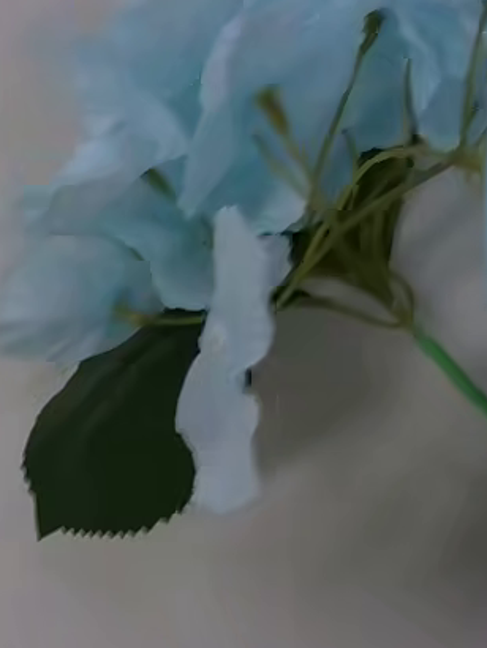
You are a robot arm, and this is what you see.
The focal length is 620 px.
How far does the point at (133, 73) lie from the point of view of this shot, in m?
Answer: 0.119 metres
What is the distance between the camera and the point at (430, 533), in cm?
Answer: 21.7 centimetres
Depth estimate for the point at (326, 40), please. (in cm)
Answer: 13.0 centimetres
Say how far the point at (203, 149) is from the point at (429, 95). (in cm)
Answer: 5.2 centimetres
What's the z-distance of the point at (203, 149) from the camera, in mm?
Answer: 121 millimetres
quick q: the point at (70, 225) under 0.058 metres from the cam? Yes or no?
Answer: No
